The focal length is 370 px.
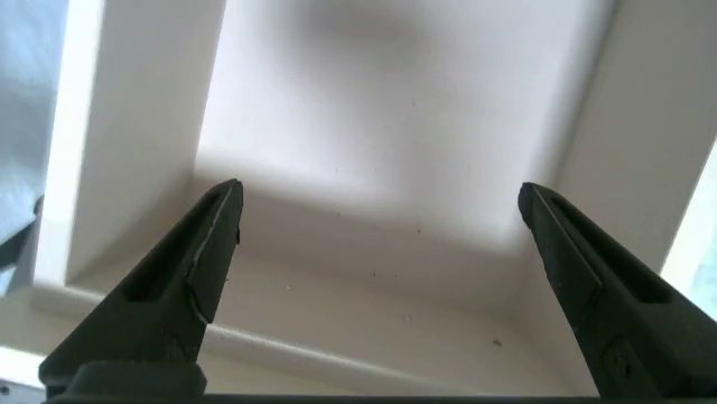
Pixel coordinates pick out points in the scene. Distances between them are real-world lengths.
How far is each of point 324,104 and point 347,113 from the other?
22 millimetres

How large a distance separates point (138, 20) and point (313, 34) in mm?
142

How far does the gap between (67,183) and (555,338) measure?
32.8 cm

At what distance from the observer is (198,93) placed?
1.015ft

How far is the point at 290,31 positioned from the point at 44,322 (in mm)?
267

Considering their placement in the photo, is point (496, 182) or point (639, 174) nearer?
point (639, 174)

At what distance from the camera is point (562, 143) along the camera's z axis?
31.3 centimetres

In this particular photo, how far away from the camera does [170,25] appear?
0.804 feet

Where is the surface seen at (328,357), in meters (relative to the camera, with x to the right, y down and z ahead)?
(-0.016, 0.092, 0.217)

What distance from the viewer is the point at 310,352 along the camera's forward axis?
0.22 metres

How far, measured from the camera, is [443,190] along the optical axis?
33.2 cm

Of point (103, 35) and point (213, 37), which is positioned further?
point (213, 37)

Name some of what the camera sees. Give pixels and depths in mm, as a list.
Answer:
- bare drawer floor (391,112): 324 mm

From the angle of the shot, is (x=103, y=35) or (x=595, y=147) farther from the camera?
(x=595, y=147)

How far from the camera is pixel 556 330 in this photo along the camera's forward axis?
10.48 inches

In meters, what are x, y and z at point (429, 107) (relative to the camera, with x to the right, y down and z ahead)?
(0.064, -0.082, 0.322)

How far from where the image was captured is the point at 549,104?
32.0cm

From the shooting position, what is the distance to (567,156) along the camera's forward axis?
0.30 metres
